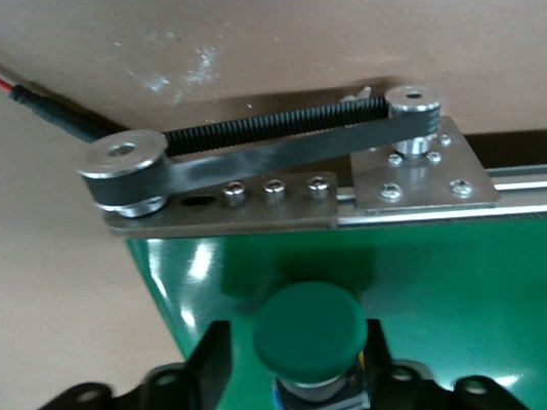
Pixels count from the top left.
pre-approach fingertip alignment for the green button	Right by 0.6 cm; up by 1.9 cm
the green button distance from lens	13.4 cm
